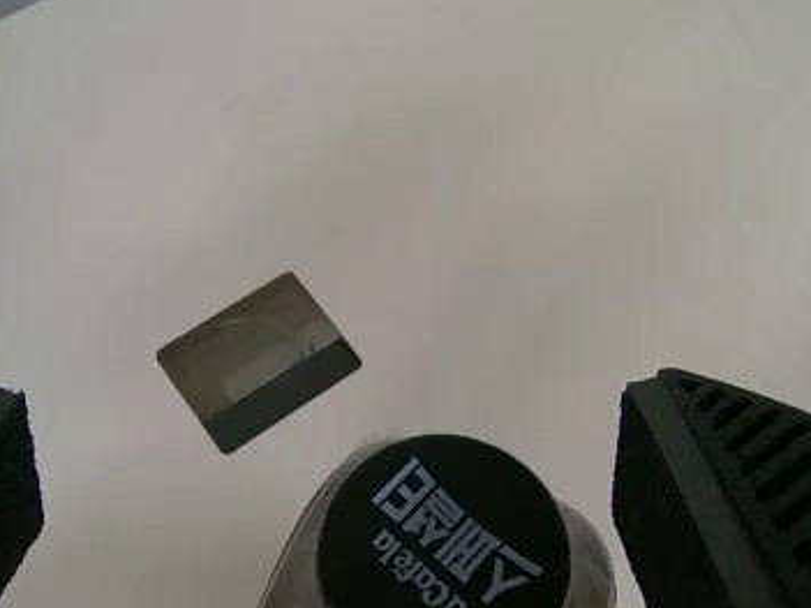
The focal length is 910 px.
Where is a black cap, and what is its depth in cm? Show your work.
Pixel: (444, 551)
Edge pixels: (317, 568), (569, 568)
Span in the image = 569 - 317 = 252 px
Actual span: about 3.9 cm
Distance = focal length * actual span / span in the image = 910 * 3.9 / 252 = 14.1 cm
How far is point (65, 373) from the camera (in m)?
0.338
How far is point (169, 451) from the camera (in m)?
0.323
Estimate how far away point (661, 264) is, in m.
0.357
